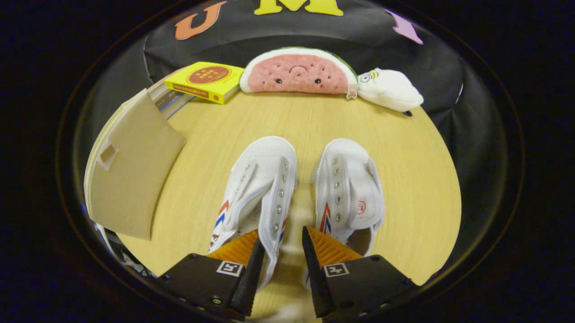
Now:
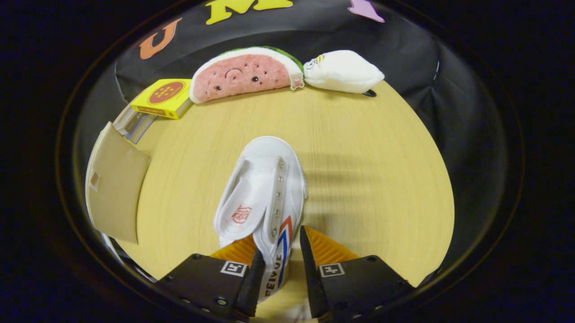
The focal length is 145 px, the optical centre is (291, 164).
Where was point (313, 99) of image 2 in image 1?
[363, 110]
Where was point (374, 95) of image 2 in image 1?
[411, 115]
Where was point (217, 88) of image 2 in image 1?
[277, 80]
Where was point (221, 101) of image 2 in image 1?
[274, 94]
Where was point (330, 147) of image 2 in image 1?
[385, 156]
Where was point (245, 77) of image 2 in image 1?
[309, 77]
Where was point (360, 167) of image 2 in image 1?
[405, 175]
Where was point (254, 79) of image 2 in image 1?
[317, 80]
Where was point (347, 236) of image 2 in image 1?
[398, 229]
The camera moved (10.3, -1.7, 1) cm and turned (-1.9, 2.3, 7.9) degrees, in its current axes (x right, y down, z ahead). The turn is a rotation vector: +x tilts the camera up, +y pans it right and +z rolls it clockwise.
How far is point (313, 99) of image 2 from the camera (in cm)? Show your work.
In image 1: (363, 110)
Lens distortion: too large to triangulate
Depth by eye ≈ 30.7 cm
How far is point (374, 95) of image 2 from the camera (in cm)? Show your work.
In image 1: (411, 115)
Lens distortion: too large to triangulate
Depth by eye ≈ 31.6 cm
